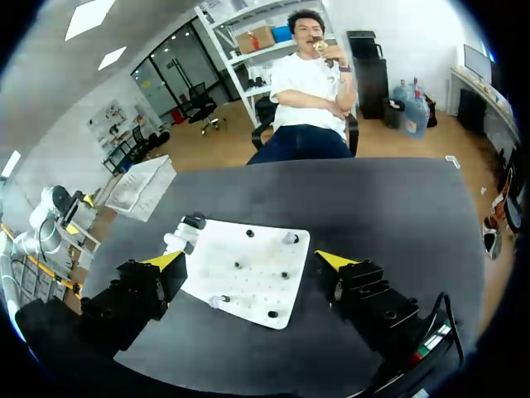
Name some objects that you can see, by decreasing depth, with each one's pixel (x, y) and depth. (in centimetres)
- black office chair: [142, 146], 291.7 cm
- black office chair: [200, 100], 263.8 cm
- white metal shelf: [253, 91], 165.9 cm
- black trash bin: [392, 115], 126.6 cm
- white metal shelf: [280, 46], 116.4 cm
- black office chair: [352, 123], 72.8 cm
- white plastic basket: [137, 195], 45.2 cm
- white perforated board: [260, 269], 25.7 cm

